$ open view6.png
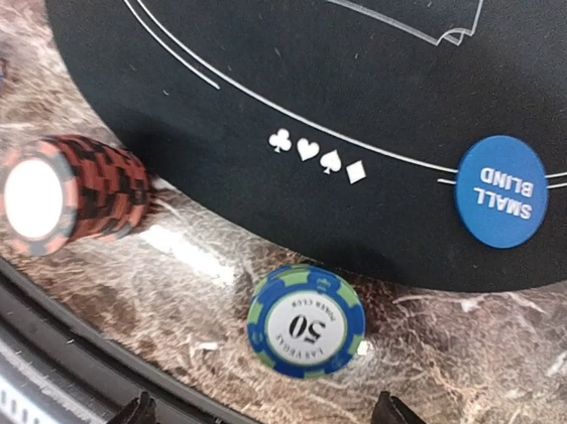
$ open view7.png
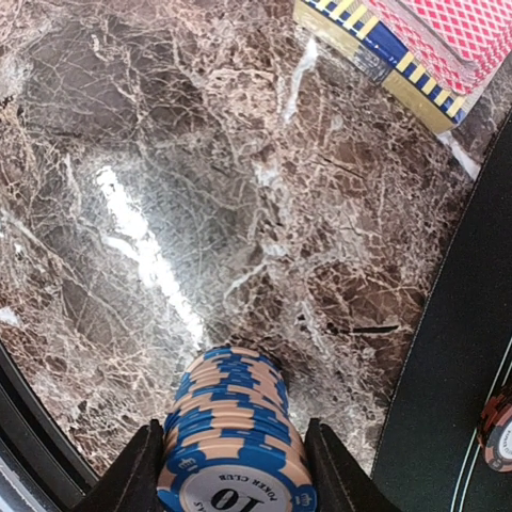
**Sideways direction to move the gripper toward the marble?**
left

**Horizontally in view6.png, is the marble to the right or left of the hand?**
right

